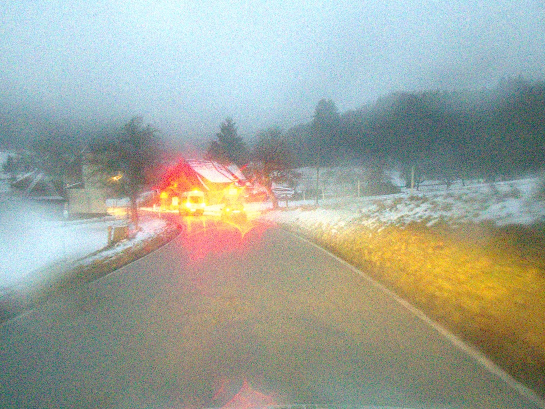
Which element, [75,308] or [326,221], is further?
[326,221]

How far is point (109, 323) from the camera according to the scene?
24.2 feet

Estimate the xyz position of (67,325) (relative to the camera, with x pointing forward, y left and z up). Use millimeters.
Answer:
(7065, 2599, -1462)

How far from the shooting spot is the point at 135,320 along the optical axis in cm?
734

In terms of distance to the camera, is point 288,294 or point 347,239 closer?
point 288,294

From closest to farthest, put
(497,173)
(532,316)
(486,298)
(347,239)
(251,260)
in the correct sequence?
(532,316) < (486,298) < (497,173) < (251,260) < (347,239)

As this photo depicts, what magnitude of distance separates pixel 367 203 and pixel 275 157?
2484 centimetres

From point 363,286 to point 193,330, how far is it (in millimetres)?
3910

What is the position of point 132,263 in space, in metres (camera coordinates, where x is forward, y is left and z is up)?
(15.49, 3.91, -1.58)

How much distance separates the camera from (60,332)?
6.76 m

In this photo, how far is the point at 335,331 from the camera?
21.7 ft

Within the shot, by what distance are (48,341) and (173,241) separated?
669 inches

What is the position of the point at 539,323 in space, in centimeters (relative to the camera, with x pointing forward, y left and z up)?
(567, -279, -118)

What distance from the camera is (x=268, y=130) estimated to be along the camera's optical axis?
47921mm

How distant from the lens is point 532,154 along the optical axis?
10217 mm

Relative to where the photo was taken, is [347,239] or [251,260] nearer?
[251,260]

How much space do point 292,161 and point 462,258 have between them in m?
39.0

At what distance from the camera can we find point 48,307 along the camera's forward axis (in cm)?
835

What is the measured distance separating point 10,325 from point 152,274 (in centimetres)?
439

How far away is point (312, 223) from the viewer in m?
26.2

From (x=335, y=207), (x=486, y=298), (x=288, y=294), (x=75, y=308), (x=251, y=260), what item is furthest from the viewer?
(x=335, y=207)

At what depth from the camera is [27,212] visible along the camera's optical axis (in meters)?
69.1

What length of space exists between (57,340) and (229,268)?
6350 mm
